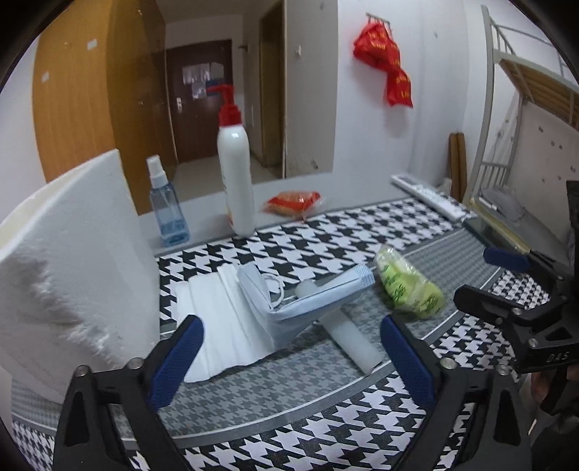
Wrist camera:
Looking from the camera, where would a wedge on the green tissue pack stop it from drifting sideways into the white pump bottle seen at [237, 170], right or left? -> left
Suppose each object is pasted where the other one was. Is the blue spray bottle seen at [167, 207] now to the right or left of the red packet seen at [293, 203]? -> right
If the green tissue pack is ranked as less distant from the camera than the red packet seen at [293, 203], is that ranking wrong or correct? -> correct
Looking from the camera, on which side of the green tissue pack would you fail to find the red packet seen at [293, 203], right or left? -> right
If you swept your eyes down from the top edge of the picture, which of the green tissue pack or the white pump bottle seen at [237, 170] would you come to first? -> the white pump bottle
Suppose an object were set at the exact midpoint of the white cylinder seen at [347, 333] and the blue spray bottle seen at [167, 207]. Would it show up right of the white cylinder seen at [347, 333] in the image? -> no
